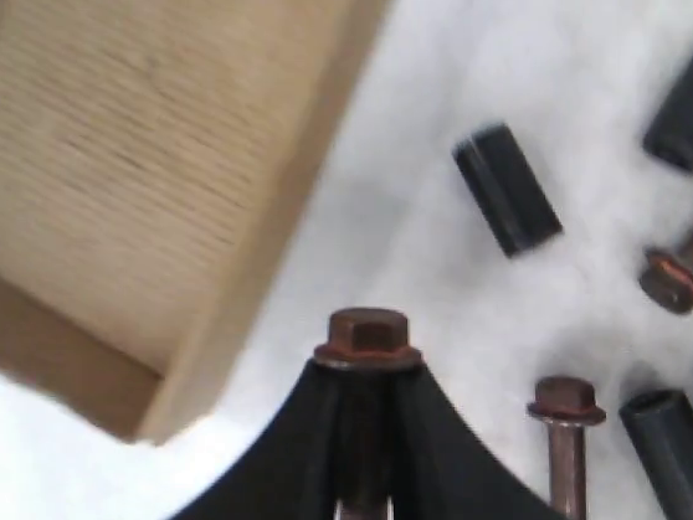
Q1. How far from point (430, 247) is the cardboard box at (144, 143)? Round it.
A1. From the cardboard box at (144, 143) to point (430, 247) it is 4 inches.

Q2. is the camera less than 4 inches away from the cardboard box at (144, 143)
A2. No

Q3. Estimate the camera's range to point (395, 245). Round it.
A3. Along the camera's viewing axis, point (395, 245) is 7 inches out.

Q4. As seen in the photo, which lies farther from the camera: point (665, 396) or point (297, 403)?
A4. Of point (665, 396) and point (297, 403), the more distant from the viewpoint is point (665, 396).

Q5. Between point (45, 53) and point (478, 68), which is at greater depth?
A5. From the camera's viewpoint, the farther of point (45, 53) and point (478, 68) is point (45, 53).

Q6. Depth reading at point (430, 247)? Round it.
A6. Point (430, 247) has a depth from the camera of 7 inches.

